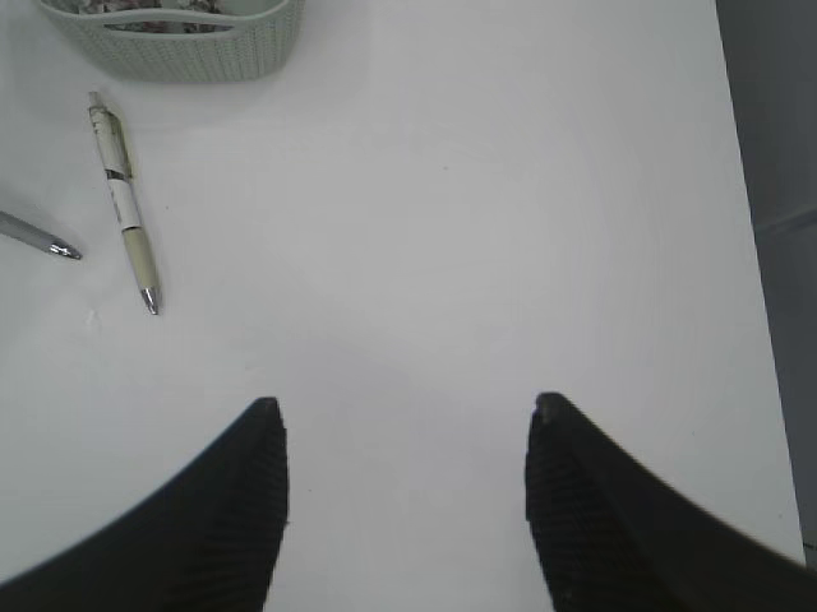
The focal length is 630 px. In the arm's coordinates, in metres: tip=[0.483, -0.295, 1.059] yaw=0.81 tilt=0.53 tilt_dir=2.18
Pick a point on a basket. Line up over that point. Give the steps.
Basket: at (250, 45)
Going straight down, the gripper lands at: (345, 362)
Offset right in the picture ≈ -0.058 m
Offset up in the picture ≈ 0.185 m
Picture right, in the arm's axes = (cos(yaw), sin(yaw)) = (cos(0.81), sin(0.81)) = (0.689, 0.724)
Picture up, in the arm's axes = (-sin(yaw), cos(yaw)) = (-0.724, 0.689)
Move = offset right × picture right + offset up × picture up = -0.058 × (0.689, 0.724) + 0.185 × (-0.724, 0.689) = (-0.174, 0.085) m
Goal = tip + move = (0.483, -0.295) + (-0.174, 0.085) = (0.309, -0.210) m
Length of the move = √((-0.174)² + 0.085²) = 0.194 m
Lined up before the move (within 0.02 m)? 0.194 ≥ 0.02, so no
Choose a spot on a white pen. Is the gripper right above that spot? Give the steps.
White pen: at (106, 124)
Going straight down, the gripper lands at: (345, 362)
Offset right in the picture ≈ -0.151 m
Offset up in the picture ≈ 0.152 m
Picture right, in the arm's axes = (cos(yaw), sin(yaw)) = (cos(0.81), sin(0.81)) = (0.689, 0.724)
Picture up, in the arm's axes = (-sin(yaw), cos(yaw)) = (-0.724, 0.689)
Move = offset right × picture right + offset up × picture up = -0.151 × (0.689, 0.724) + 0.152 × (-0.724, 0.689) = (-0.214, -0.005) m
Goal = tip + move = (0.483, -0.295) + (-0.214, -0.005) = (0.269, -0.300) m
Length of the move = √((-0.214)² + (-0.005)²) = 0.214 m
Lined up (within 0.02 m)? 0.214 ≥ 0.02, so no
